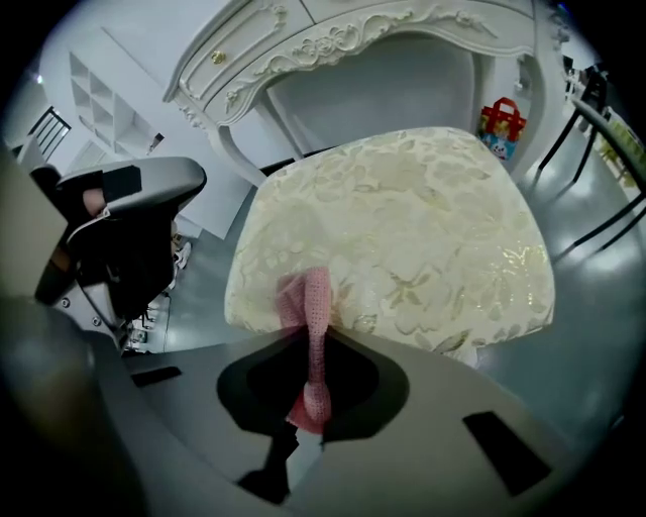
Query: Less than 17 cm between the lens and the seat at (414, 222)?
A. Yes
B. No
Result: A.
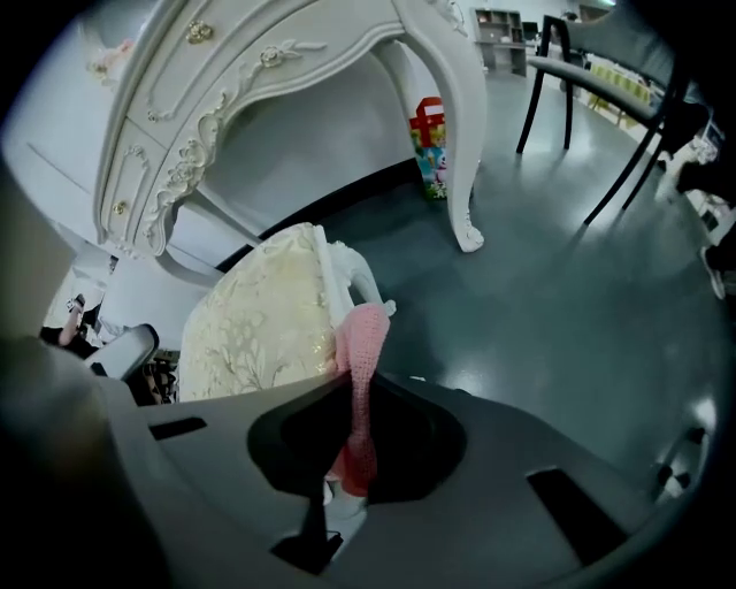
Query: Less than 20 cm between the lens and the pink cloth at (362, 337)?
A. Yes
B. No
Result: A.
